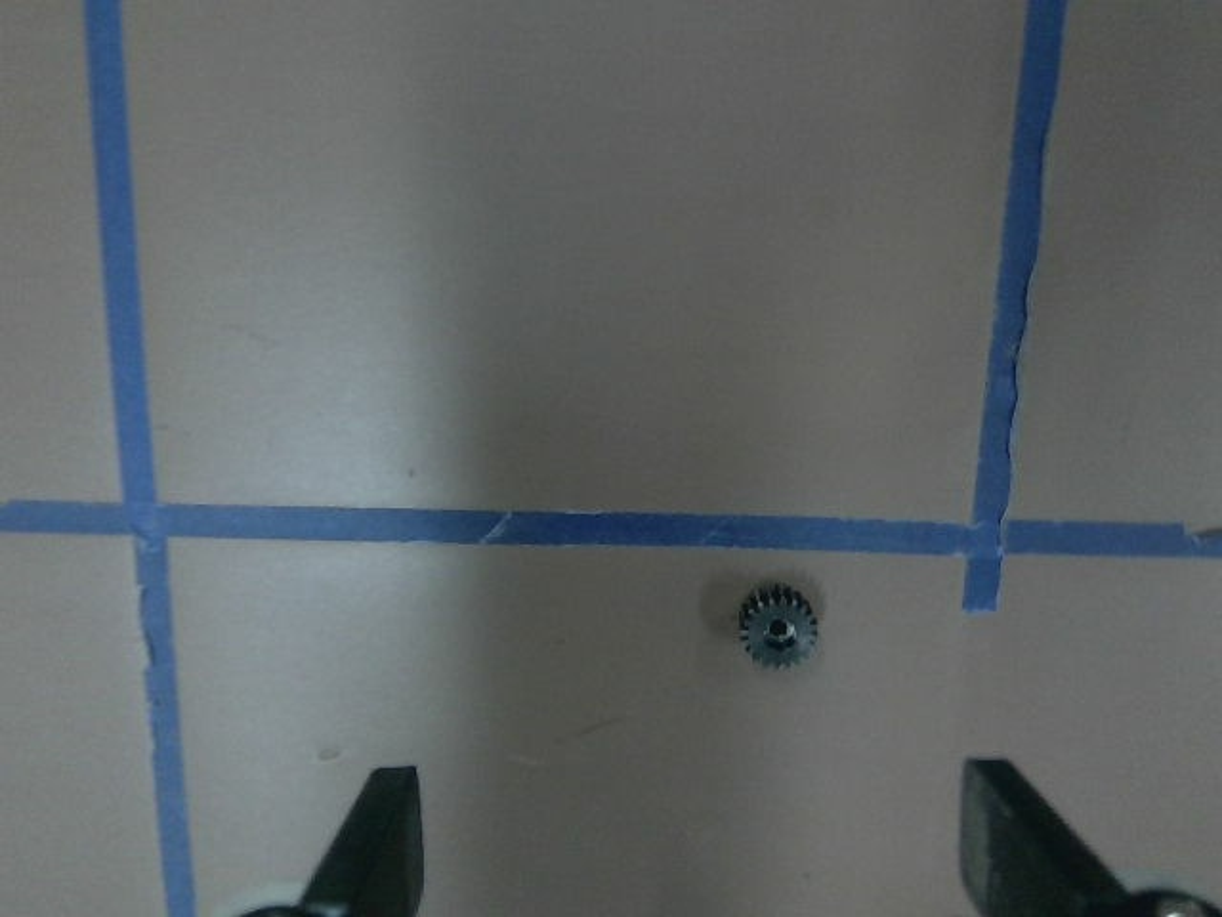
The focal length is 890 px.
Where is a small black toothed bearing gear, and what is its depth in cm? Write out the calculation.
Pixel: (778, 629)
Edges: (778, 585), (778, 667)
Size in pixels = 667 - 585 = 82 px
Real size ≈ 2.3 cm
Distance from the camera = focal length × real size / size in pixels = 890 × 2.3 / 82 = 25.0 cm
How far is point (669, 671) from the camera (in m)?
0.26
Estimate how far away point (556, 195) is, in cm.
23.7
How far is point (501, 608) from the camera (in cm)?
26.1
